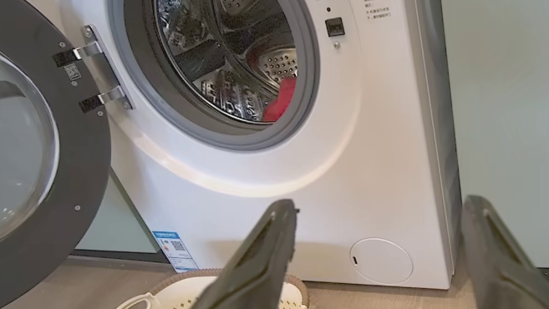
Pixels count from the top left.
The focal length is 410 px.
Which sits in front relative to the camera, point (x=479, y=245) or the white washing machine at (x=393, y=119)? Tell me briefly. The closer one is point (x=479, y=245).
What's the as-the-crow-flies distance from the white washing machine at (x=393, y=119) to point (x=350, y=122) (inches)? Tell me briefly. Straight line: 2.7 inches.
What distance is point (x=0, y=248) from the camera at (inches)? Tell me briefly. Estimated at 25.0 inches.
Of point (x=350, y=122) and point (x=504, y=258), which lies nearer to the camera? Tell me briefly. Should be point (x=504, y=258).
